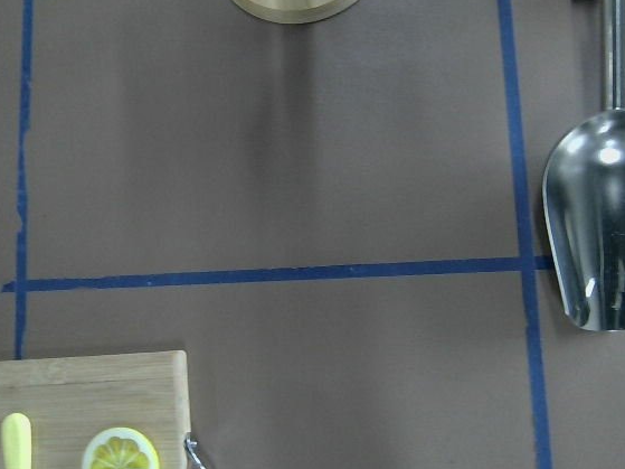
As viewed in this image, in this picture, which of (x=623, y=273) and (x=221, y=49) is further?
(x=221, y=49)

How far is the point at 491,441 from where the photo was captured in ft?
1.200

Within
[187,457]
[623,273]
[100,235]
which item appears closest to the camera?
[623,273]

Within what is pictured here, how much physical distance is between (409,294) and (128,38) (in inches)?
12.46

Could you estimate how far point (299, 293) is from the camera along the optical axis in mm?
396

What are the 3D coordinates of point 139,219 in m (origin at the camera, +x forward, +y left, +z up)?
(0.420, 0.141, 0.012)

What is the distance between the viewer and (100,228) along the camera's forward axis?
42.4cm

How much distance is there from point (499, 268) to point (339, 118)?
166mm

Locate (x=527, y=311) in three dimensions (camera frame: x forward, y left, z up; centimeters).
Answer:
(37.2, -15.4, -5.5)

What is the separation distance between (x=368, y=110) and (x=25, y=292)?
31.8 centimetres

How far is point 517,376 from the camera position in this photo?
36.8 cm

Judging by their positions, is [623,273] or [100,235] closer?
[623,273]

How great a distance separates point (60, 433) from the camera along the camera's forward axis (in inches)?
15.46

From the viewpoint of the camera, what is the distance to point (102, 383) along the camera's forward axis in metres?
0.394

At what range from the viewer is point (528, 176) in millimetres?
382

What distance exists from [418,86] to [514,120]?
2.99 inches

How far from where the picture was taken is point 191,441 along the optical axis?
0.385m

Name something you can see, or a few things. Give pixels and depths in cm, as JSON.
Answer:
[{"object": "steel scoop", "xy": [607, 221], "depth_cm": 34.4}]
